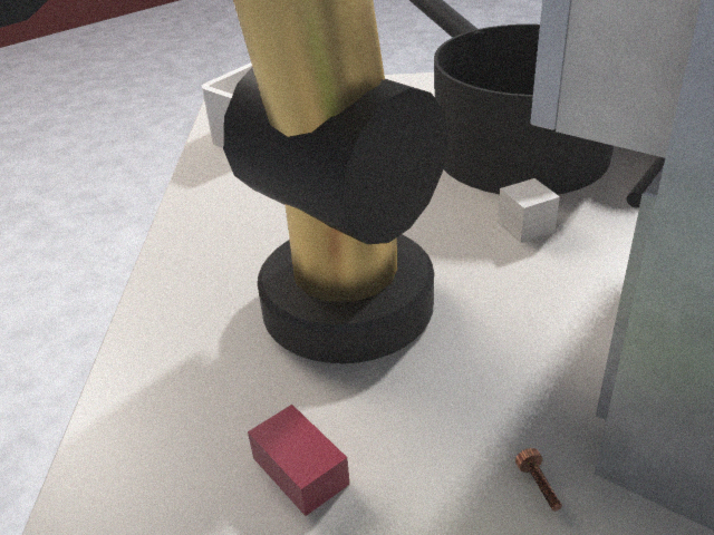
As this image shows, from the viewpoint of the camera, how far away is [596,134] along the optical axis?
0.328 metres

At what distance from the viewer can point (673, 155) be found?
11.22 inches

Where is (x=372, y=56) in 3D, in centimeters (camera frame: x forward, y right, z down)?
(39.4, 0.8, -11.4)

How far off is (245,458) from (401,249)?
0.187m

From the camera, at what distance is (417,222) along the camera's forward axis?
61.7 centimetres

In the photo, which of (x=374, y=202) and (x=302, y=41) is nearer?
(x=302, y=41)

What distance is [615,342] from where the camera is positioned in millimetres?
380

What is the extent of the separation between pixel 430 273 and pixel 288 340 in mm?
107

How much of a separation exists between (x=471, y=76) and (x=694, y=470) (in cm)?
47.3

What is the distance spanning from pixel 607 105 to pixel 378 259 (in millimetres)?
193

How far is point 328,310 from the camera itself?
0.477 m

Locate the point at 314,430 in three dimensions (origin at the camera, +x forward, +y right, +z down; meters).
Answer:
(0.411, -0.024, 0.092)

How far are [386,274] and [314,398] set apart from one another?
3.72 inches

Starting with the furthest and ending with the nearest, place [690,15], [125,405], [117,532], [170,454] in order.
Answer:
[125,405] → [170,454] → [117,532] → [690,15]

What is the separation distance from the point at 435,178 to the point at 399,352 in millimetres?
120

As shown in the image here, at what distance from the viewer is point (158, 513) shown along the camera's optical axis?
0.401 metres

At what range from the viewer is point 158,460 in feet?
1.409

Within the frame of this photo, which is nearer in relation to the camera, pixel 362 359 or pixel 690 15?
pixel 690 15

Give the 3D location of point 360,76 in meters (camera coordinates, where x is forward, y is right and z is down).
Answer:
(0.392, 0.002, -0.103)

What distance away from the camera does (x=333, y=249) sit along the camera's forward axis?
458mm

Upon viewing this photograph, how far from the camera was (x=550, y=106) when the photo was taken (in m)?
0.332

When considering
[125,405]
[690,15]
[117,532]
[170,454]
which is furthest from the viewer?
[125,405]
